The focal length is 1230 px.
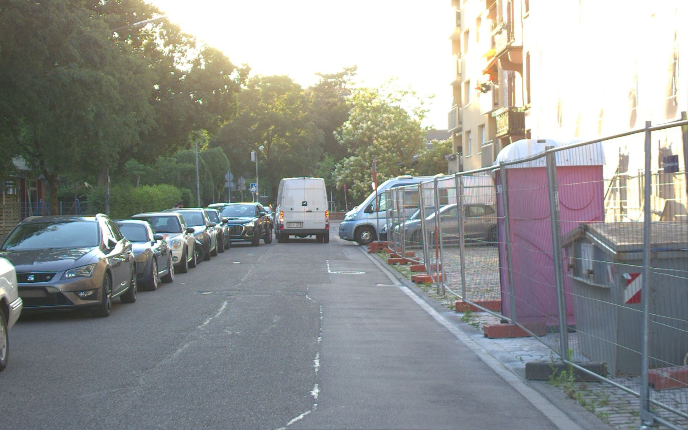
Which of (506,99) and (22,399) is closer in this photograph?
(22,399)

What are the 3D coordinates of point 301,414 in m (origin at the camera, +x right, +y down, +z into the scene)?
(-0.29, 1.47, 8.95)

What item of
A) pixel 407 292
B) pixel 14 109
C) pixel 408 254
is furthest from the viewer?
pixel 408 254

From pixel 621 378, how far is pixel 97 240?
926 centimetres

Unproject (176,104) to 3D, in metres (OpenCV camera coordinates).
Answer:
(-6.93, -4.42, 51.63)

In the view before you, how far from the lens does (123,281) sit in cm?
1742

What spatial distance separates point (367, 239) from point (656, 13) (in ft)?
70.5

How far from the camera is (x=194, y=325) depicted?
15.6 m

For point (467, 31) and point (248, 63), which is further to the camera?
point (467, 31)

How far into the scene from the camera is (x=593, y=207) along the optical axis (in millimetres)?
14361

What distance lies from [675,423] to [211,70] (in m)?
48.3

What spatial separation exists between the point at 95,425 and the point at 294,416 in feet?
4.58

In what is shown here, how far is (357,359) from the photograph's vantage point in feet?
40.5

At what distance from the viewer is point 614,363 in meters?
11.1

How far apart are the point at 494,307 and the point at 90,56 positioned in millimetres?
14658

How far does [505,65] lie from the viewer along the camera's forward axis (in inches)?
2337

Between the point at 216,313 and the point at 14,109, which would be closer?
the point at 216,313

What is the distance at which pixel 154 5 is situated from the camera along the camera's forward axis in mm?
54062

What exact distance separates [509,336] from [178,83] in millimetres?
39698

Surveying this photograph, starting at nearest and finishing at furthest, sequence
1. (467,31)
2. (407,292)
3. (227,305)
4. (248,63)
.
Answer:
(227,305)
(407,292)
(248,63)
(467,31)

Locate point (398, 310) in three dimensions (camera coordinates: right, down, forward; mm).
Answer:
(845, 1489, 18398)

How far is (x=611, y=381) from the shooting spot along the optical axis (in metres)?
10.0

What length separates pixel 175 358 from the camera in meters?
12.1
